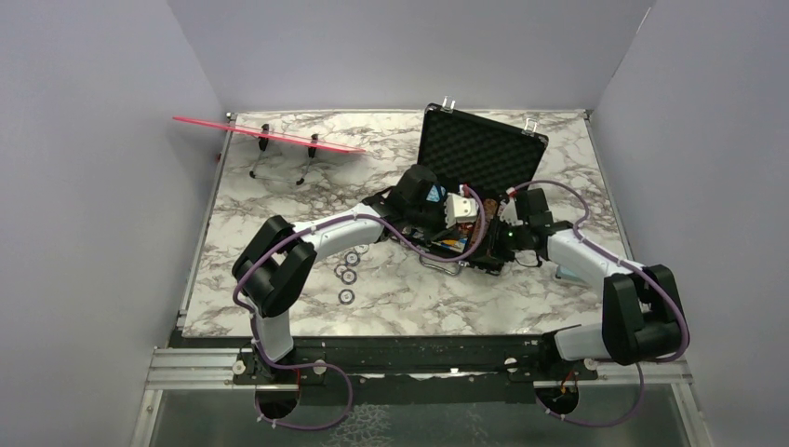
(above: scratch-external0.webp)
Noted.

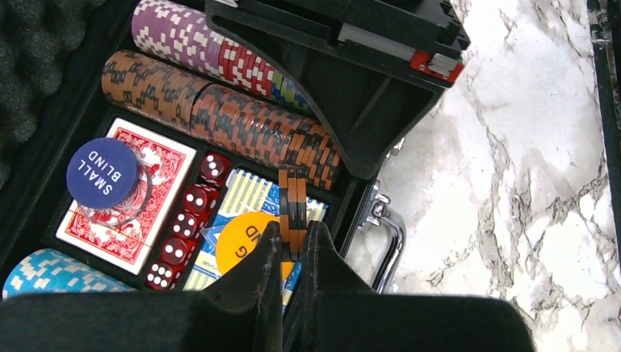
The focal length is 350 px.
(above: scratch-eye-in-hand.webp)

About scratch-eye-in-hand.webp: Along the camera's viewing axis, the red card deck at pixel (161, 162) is 24.0 cm out.
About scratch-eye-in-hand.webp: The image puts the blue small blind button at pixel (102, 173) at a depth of 23.1 cm.
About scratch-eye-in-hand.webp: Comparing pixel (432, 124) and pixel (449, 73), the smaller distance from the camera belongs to pixel (449, 73).
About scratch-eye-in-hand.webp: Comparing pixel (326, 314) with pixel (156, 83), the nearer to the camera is pixel (326, 314).
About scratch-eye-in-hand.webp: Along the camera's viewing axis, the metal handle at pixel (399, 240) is 23.2 cm out.
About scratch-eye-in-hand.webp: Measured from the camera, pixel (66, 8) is 23.0 cm away.
